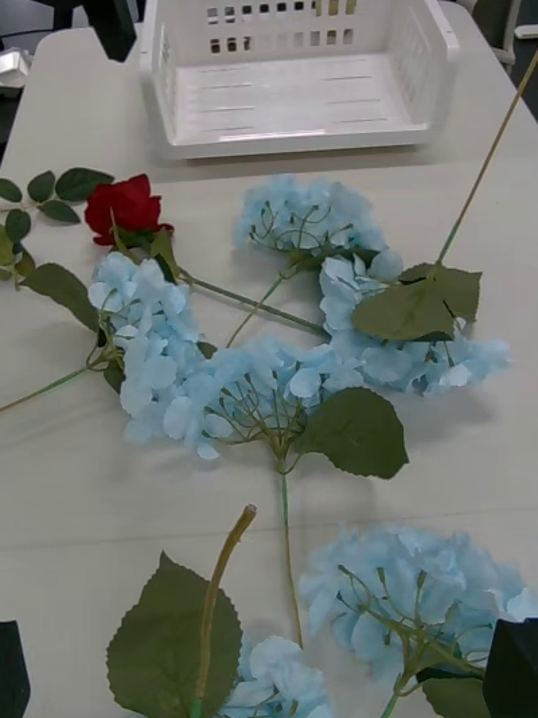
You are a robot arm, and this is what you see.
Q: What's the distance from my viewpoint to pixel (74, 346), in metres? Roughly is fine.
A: approximately 0.53 m
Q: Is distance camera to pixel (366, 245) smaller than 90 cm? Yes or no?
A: yes
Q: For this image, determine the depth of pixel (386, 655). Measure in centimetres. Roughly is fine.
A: approximately 36 cm
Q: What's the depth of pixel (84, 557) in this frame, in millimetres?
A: approximately 414 mm
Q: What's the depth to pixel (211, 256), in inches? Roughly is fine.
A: approximately 24 in
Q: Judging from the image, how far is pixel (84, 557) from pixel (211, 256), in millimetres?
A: approximately 344 mm
